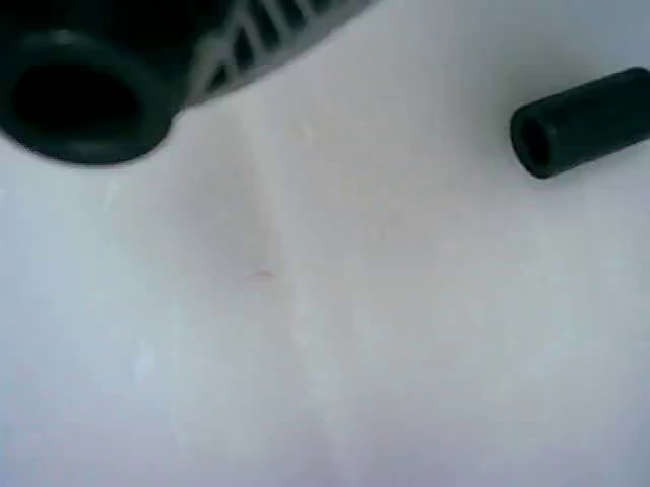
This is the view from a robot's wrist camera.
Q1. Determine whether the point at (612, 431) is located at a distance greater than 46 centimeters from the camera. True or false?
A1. false

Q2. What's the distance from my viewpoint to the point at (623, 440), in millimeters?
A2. 197 millimeters

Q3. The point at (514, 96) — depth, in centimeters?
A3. 21.1 centimeters

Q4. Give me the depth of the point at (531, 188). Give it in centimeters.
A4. 20.8 centimeters

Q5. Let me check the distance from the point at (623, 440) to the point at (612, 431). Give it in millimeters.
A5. 5 millimeters

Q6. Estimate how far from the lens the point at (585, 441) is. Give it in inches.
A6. 7.9 inches

